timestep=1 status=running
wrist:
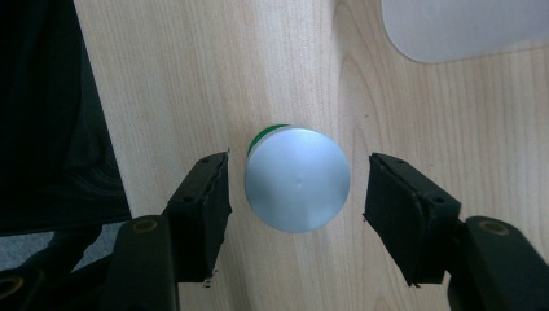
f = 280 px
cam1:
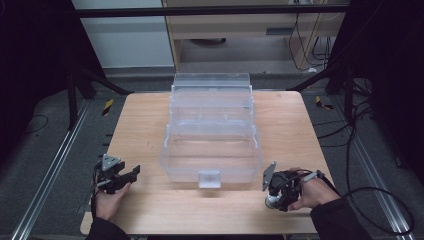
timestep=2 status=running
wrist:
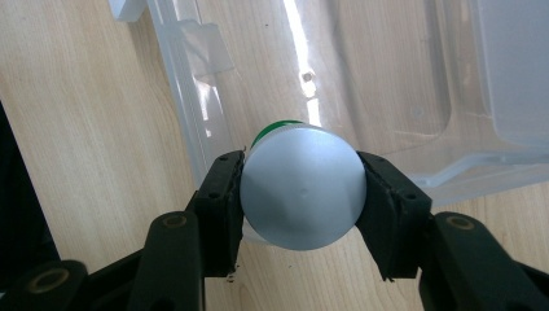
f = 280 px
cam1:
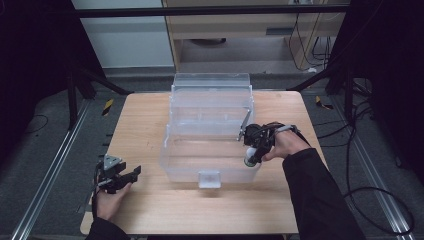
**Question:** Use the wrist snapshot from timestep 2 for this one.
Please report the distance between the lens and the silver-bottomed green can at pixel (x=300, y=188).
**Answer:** It's roughly 3.4in from the lens.

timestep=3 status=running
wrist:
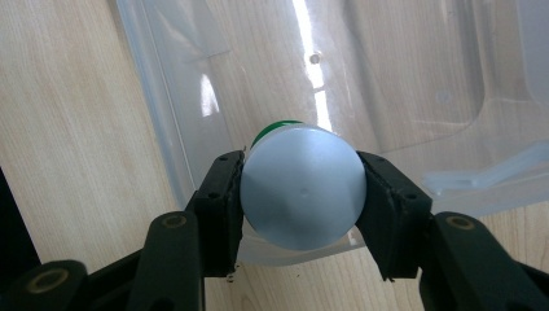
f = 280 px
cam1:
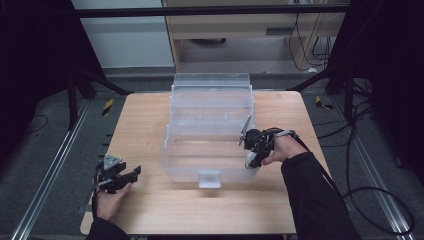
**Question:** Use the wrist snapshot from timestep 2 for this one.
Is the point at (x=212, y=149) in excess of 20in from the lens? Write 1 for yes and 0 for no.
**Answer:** 0

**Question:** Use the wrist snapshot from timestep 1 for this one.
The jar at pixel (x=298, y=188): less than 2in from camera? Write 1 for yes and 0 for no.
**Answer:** 0

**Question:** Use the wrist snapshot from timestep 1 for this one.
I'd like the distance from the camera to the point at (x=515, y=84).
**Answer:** Its depth is about 6.4in.

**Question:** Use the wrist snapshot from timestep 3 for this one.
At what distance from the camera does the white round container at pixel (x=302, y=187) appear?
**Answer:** That's 3.4in.

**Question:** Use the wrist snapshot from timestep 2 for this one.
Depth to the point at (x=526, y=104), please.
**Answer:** The point at (x=526, y=104) sits about 8.8in away.

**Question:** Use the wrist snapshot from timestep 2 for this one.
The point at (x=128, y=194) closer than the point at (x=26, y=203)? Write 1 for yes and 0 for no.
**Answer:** 1

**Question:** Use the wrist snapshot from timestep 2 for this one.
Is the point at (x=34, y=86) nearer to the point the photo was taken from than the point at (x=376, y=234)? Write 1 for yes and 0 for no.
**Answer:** 0

